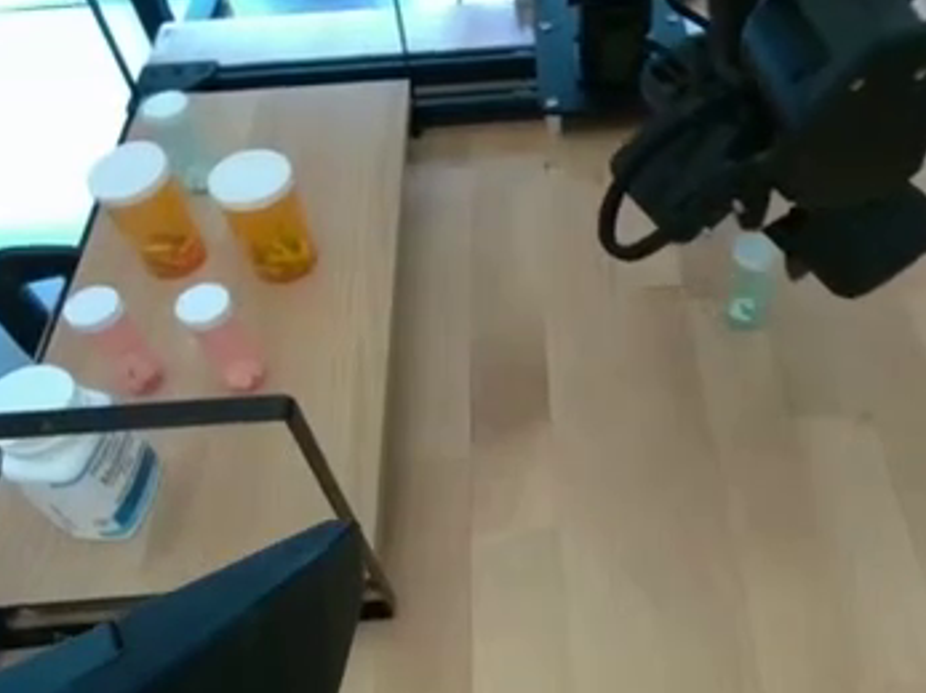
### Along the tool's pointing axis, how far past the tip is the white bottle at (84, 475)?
25.1 cm

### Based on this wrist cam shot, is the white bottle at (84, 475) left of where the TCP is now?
yes

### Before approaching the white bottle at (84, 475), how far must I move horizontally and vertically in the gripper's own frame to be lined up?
left: 23.6 cm and down: 9.8 cm

